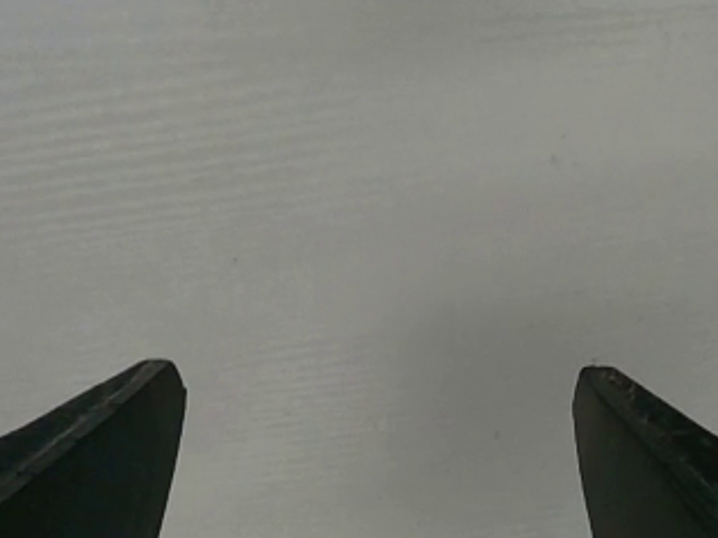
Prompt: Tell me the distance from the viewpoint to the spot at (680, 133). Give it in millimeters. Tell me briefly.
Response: The spot at (680, 133) is at a depth of 267 mm.

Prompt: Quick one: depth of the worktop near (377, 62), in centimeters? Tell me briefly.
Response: From where the picture was taken, the worktop near (377, 62) is about 25.7 cm away.

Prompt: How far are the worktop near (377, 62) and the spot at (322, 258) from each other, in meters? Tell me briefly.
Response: A string stretched from the worktop near (377, 62) to the spot at (322, 258) would measure 0.060 m.

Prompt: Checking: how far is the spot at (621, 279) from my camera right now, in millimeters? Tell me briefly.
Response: In camera coordinates, the spot at (621, 279) has a depth of 278 mm.

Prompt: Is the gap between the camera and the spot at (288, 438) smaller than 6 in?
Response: No.

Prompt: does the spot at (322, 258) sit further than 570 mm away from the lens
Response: No.

